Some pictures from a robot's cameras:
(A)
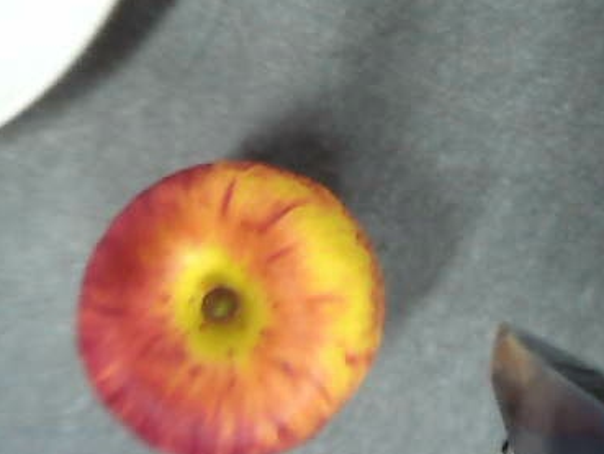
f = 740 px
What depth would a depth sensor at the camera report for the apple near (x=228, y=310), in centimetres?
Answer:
15.6 centimetres
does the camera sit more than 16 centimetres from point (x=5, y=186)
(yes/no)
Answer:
yes
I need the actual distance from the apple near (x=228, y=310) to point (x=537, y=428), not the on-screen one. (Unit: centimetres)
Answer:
6.4 centimetres
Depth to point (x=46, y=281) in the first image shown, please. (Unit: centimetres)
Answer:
22.3 centimetres
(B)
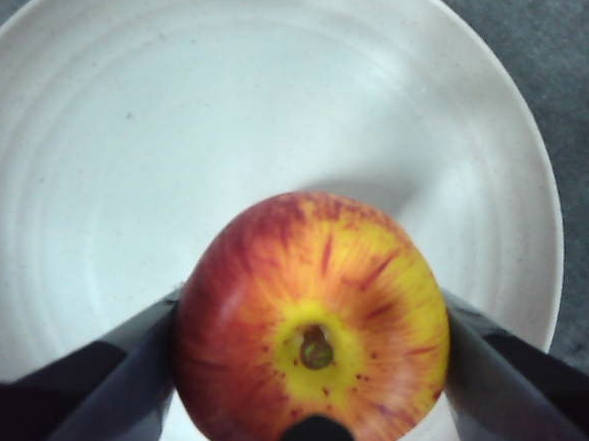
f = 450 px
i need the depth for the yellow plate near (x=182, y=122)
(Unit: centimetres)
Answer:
16.6 centimetres
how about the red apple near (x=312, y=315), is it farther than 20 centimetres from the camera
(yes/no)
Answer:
no
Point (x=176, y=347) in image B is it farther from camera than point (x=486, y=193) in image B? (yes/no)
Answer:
no
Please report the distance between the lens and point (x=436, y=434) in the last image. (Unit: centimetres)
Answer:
16.9 centimetres
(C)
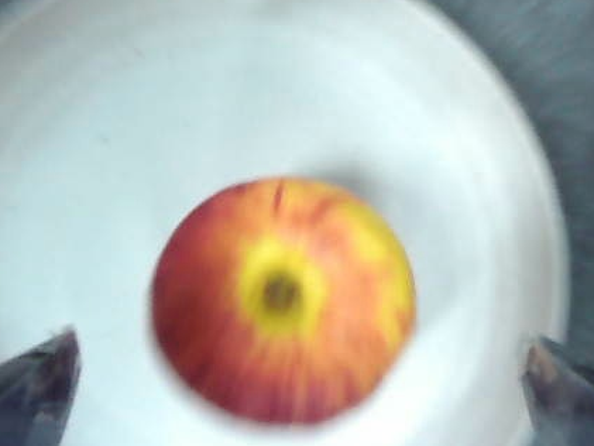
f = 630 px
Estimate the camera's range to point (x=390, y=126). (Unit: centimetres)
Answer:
21.3 centimetres
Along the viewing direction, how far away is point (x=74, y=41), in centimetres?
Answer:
21.7 centimetres
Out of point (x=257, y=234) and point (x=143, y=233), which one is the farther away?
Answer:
point (x=143, y=233)
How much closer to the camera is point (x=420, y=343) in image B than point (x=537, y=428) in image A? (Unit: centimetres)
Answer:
2.4 centimetres
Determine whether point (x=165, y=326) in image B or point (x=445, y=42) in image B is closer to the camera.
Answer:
point (x=165, y=326) in image B
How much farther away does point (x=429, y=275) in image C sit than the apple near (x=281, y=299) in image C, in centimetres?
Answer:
6.4 centimetres
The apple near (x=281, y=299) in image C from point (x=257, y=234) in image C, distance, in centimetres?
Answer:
1.6 centimetres
